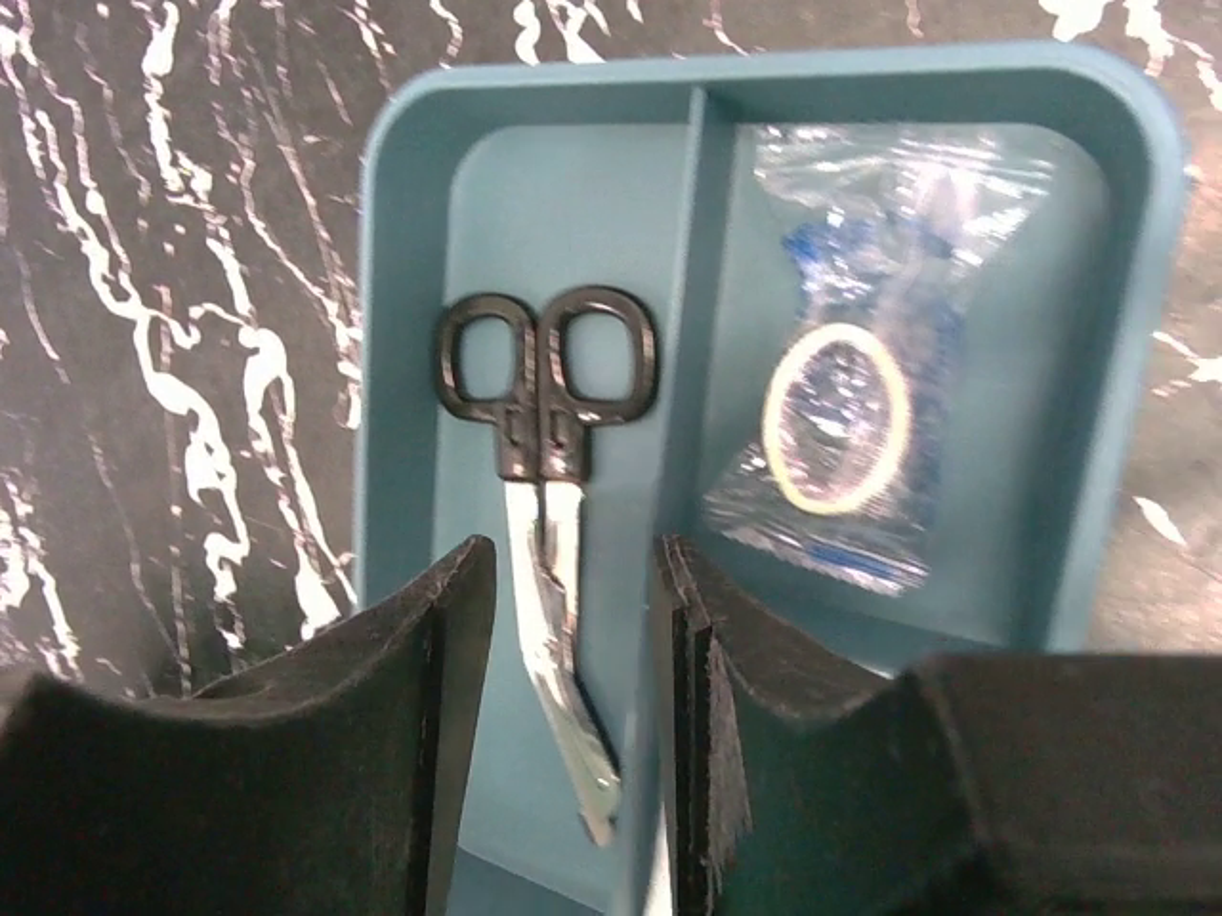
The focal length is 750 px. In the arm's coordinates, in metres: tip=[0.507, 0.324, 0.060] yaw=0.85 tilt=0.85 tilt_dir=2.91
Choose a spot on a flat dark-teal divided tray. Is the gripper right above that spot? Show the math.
Flat dark-teal divided tray: pixel (554, 210)
Spot straight below the gripper: (648, 512)
Offset right in the image ~ -0.025 m
Offset up in the image ~ 0.071 m
Image right, in the arm's axes = (cos(yaw), sin(yaw)) = (cos(0.85), sin(0.85)) = (0.660, 0.751)
Image up, in the arm's axes = (-sin(yaw), cos(yaw)) = (-0.751, 0.660)
Move = offset right * image right + offset up * image up = -0.025 * (0.660, 0.751) + 0.071 * (-0.751, 0.660) = (-0.070, 0.028) m
Target = tip + move = (0.507, 0.324) + (-0.070, 0.028) = (0.437, 0.352) m
Distance to move = sqrt((-0.070)**2 + 0.028**2) = 0.075 m
Lined up (within 0.02 m)? 0.075 >= 0.02, so no
